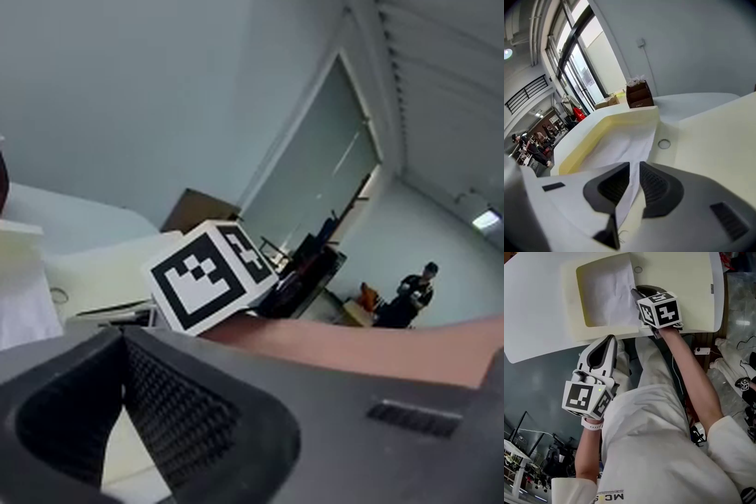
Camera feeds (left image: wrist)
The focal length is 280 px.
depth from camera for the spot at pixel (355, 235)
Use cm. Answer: 521.4 cm, roughly.
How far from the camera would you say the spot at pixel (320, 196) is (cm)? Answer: The spot at pixel (320, 196) sits about 355.2 cm away.
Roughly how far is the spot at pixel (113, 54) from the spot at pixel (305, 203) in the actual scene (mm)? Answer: I get 2755 mm.
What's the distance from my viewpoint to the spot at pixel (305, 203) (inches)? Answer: Estimated at 131.2 in.
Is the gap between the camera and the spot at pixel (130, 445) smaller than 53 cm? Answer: Yes
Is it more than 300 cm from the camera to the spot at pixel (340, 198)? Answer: Yes
